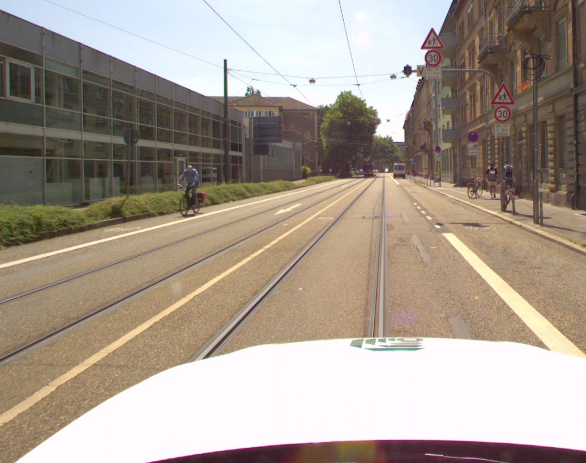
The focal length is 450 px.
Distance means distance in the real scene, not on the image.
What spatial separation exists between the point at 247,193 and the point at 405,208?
12.1 meters

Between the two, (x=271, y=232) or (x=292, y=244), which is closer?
(x=292, y=244)

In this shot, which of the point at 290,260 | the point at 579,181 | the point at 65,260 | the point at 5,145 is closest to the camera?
the point at 290,260

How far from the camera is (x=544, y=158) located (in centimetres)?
1710

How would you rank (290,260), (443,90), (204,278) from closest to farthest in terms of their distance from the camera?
(204,278) < (290,260) < (443,90)

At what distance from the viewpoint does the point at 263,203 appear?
22902 millimetres

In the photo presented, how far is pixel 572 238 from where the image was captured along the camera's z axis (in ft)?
28.5

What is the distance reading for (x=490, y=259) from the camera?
7.41m

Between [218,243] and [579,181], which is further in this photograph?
[579,181]

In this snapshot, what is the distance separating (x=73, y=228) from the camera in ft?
43.3

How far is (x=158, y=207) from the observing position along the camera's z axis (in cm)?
1774

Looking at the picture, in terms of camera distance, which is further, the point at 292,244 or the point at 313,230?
the point at 313,230

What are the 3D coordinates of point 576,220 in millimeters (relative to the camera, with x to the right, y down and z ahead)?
(7823, -205, 11205)

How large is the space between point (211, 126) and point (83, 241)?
83.8 feet

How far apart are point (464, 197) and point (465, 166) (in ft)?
44.3

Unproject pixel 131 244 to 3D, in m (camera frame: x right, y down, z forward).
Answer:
(-3.30, 0.21, 10.58)

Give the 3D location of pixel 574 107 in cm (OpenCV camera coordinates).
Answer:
(958, -408, 1339)

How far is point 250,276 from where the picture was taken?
694 cm

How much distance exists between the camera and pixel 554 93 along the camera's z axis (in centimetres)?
1494

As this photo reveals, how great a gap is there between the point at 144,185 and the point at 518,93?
21648 mm

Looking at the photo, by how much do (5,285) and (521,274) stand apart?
736 centimetres

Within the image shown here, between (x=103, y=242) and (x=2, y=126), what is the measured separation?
9.14m

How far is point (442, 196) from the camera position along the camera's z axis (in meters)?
24.9
